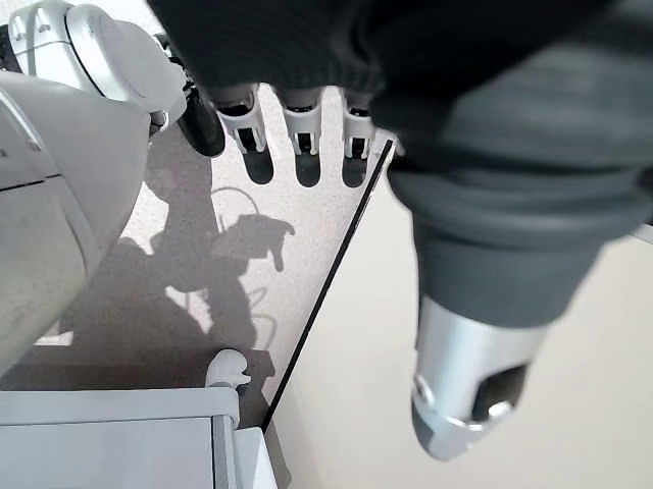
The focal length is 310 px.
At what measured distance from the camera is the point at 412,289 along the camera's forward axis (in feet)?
1.786

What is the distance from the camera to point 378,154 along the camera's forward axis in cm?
72.9

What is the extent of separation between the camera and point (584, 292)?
0.323 meters

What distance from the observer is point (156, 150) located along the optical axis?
1.987 feet

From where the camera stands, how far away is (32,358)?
2.224ft

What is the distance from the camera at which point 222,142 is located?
2.034ft
